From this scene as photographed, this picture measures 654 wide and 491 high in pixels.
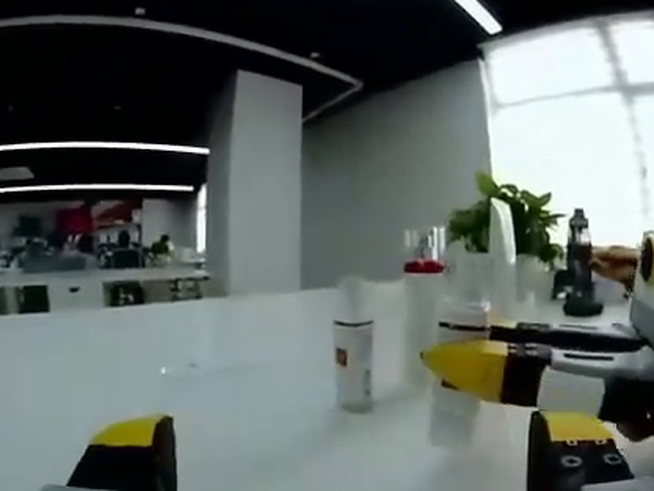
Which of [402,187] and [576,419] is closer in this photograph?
[576,419]

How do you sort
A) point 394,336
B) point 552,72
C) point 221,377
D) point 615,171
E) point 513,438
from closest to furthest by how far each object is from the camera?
point 513,438 → point 221,377 → point 394,336 → point 615,171 → point 552,72

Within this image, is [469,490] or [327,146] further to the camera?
[327,146]

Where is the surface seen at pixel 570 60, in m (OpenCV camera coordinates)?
(1.698, -1.370, 1.623)

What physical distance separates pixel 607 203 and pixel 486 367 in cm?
221.1

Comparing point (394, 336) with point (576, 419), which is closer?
point (576, 419)

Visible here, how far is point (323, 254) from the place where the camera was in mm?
3791

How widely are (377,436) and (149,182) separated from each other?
520.7cm

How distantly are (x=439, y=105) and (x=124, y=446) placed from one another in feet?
9.667

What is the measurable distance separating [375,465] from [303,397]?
13.0cm

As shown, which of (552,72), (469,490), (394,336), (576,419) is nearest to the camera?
(576,419)

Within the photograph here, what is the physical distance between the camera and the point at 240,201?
8.757ft

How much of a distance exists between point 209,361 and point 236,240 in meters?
2.308

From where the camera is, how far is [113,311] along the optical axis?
2.402 ft

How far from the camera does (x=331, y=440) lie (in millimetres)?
225

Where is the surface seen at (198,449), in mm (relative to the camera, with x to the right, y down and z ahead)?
(-99, 150, 202)

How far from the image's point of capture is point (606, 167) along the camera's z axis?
1523 mm

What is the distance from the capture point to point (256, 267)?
8.952ft

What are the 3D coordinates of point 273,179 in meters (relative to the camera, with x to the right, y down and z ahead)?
(-0.466, -0.575, 2.844)

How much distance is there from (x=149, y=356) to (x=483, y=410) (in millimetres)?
431

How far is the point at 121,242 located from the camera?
364.2cm

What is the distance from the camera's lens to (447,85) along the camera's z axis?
2.463m

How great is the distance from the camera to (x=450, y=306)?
0.177m
